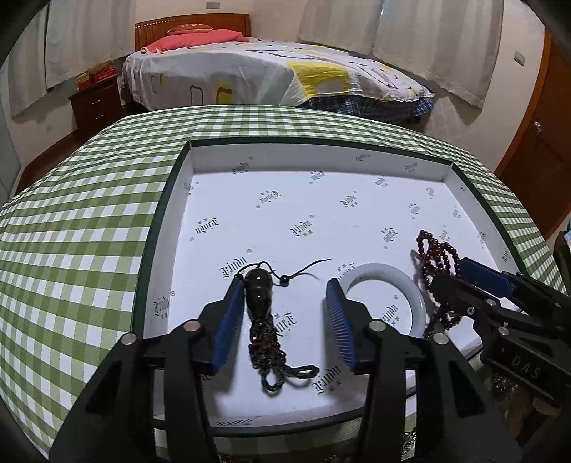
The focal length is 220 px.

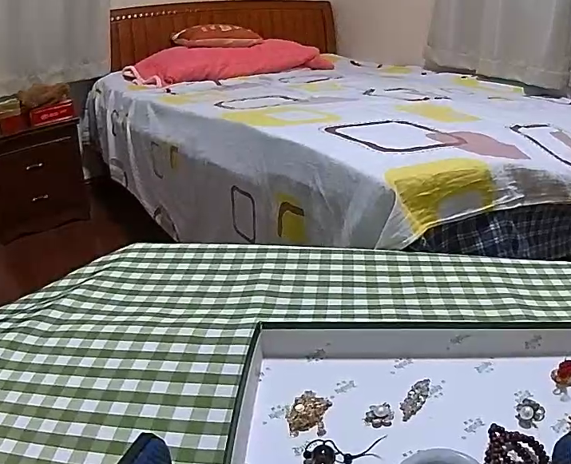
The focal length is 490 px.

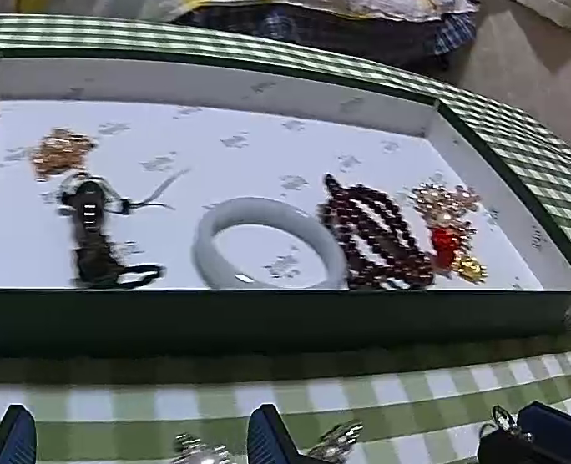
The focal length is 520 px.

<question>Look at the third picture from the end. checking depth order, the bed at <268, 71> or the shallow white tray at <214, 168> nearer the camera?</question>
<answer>shallow white tray</answer>
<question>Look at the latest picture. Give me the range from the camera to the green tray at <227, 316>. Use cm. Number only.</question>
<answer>16.7</answer>
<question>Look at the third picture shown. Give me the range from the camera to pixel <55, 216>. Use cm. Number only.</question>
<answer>21.3</answer>
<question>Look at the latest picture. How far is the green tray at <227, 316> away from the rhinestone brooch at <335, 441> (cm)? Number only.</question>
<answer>5.7</answer>
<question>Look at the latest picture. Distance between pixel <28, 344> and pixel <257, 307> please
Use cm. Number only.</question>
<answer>7.7</answer>
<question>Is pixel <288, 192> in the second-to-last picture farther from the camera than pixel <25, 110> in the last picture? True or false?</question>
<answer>True</answer>
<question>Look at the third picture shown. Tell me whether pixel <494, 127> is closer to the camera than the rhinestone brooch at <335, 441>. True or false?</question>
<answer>False</answer>
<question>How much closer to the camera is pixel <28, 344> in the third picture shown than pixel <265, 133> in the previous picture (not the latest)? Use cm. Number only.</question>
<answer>77.9</answer>
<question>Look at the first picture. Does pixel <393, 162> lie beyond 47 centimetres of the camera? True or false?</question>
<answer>False</answer>
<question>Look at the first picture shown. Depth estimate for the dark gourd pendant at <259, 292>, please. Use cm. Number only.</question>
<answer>11.7</answer>
